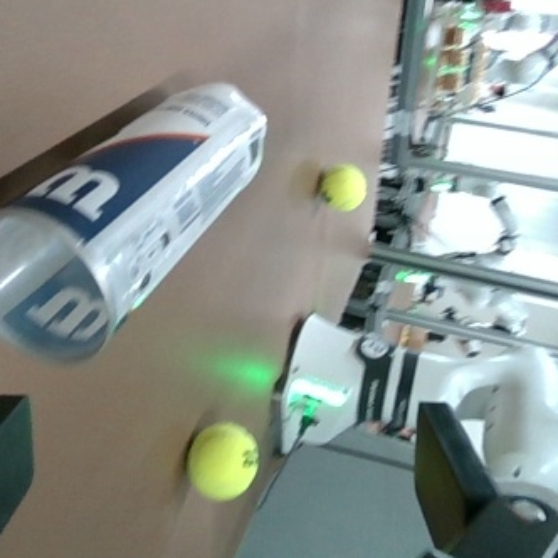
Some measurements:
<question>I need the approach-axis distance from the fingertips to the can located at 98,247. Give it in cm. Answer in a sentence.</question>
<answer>The remaining forward travel before the fingers are even with the can located at 98,247 is 10.6 cm.</answer>
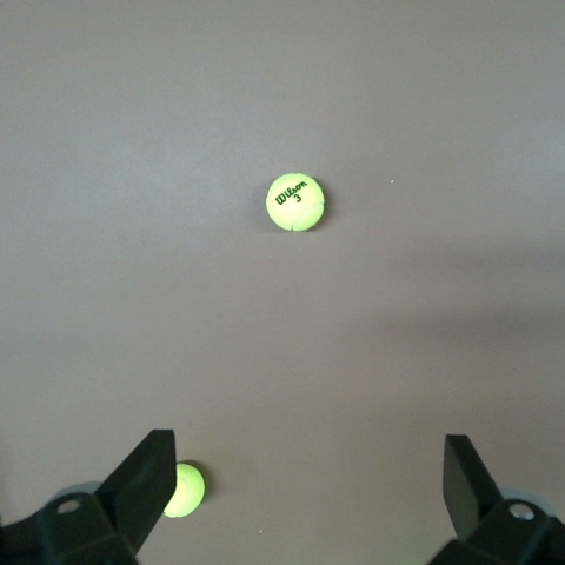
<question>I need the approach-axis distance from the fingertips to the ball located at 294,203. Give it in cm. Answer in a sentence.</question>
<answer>The remaining forward travel before the fingers are even with the ball located at 294,203 is 37.2 cm.</answer>
